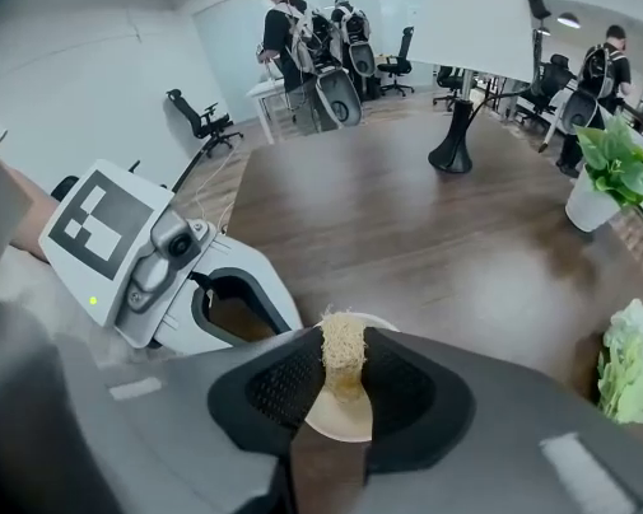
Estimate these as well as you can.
1. Tell me the distance between the camera and the spot at column 243, row 76.
[A] 260.4 centimetres [B] 462.3 centimetres [C] 146.7 centimetres [D] 82.7 centimetres
[A] 260.4 centimetres
2. The spot at column 294, row 214 vs the spot at column 355, row 333: is the first one nearer the camera?
[A] Yes [B] No
[B] No
3. Find the distance between the spot at column 197, row 345 and the camera.
[A] 6.3 centimetres [B] 11.9 centimetres
[B] 11.9 centimetres
4. Please identify which of the spot at column 246, row 159 and the spot at column 484, row 270 is nearest the camera.
[A] the spot at column 246, row 159 [B] the spot at column 484, row 270
[B] the spot at column 484, row 270
